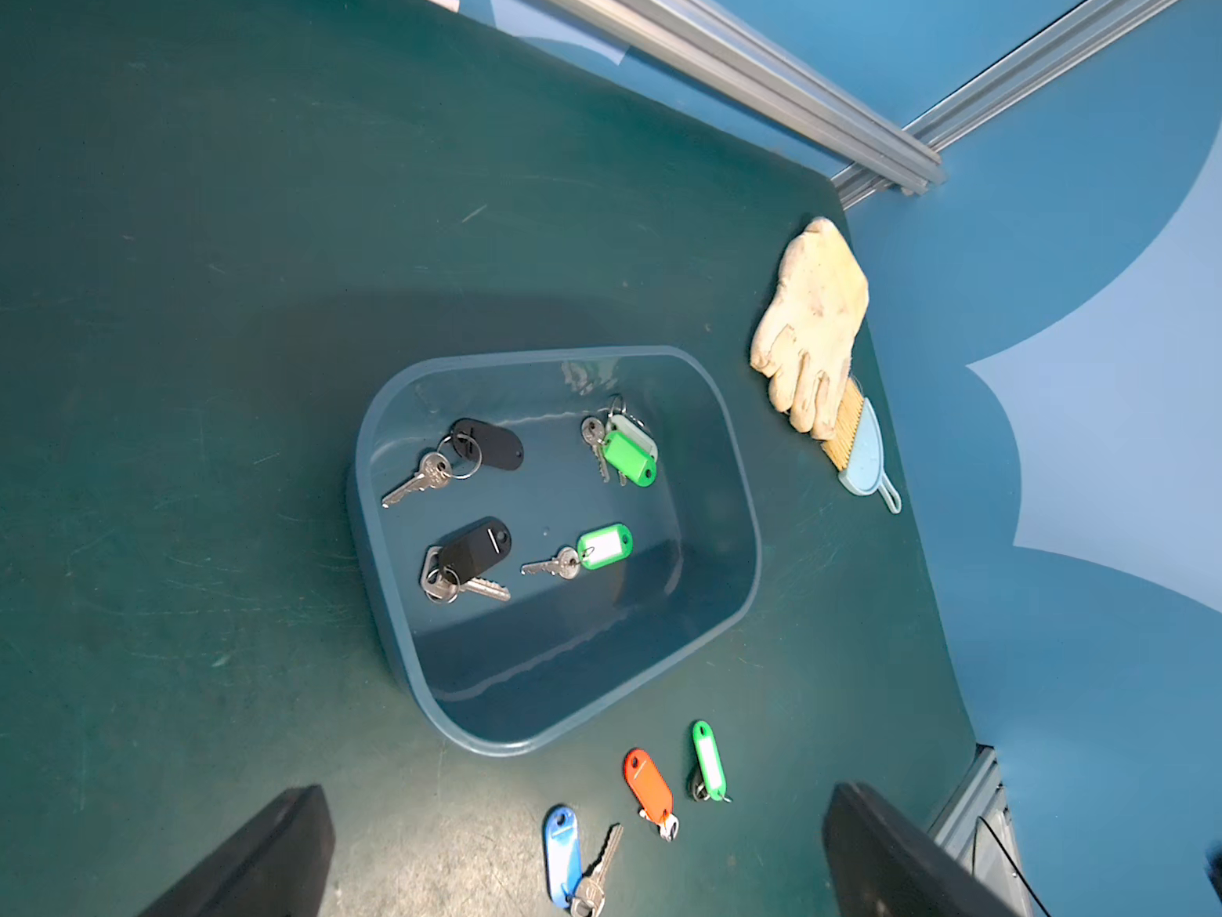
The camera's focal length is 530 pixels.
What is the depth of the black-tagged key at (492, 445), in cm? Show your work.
Real span ≈ 4.4 cm
Opposite edges: (451, 435), (523, 453)
Apparent span = √((523 − 451)² + (453 − 435)²) = 74 px
Distance from the camera = focal length × real span / apparent span = 530 × 4.4 / 74 = 31.5 cm
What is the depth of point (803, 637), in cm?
46.6
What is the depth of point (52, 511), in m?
0.20
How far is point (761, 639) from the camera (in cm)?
43.1
